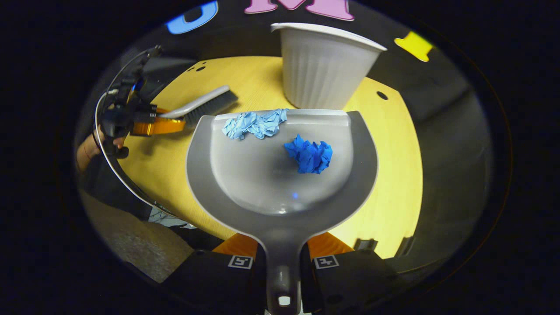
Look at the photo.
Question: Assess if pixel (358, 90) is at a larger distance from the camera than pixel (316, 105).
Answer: yep

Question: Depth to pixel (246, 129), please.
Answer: 6.8 inches

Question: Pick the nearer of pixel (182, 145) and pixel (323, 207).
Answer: pixel (323, 207)

